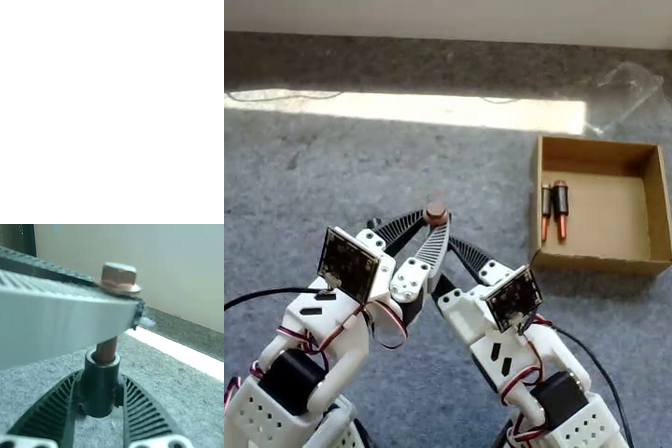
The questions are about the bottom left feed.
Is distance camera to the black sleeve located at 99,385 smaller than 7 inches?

yes

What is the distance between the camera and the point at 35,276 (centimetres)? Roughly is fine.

It's about 8 centimetres away.

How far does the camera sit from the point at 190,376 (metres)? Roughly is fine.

I'd say 0.32 metres.

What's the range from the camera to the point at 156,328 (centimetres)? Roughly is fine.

That's 44 centimetres.

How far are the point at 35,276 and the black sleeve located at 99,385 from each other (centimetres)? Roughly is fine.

About 6 centimetres apart.

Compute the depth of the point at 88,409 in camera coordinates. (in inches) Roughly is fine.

Close to 5 inches.

